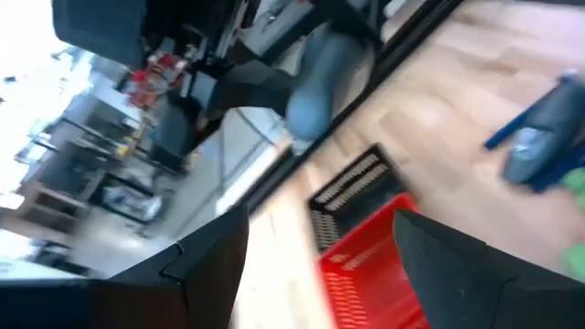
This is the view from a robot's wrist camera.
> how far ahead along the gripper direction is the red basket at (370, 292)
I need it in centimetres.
Along the gripper's pointing direction, the red basket at (370, 292) lies ahead of the fingertips by 20.7 centimetres.
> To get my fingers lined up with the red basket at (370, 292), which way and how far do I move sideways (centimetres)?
With respect to the gripper tips, the lateral displacement of the red basket at (370, 292) is 8.7 centimetres to the right.
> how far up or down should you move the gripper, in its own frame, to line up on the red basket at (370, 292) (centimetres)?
For the arm to point straight at the red basket at (370, 292), its up/down shift in the tool frame is 22.7 centimetres down.
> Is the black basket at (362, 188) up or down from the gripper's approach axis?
To aim directly at the black basket at (362, 188), the end effector must shift, in its own frame, down.
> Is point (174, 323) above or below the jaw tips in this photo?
In the photo, point (174, 323) is below the jaw tips.
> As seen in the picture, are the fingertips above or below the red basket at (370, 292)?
The fingertips appear above the red basket at (370, 292) in the picture.
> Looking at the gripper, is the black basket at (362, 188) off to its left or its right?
To grasp the black basket at (362, 188), the jaws have to slide right.
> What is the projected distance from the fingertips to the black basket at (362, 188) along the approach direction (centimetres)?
The gripper's remaining advance to be level with the black basket at (362, 188) is 34.6 centimetres.
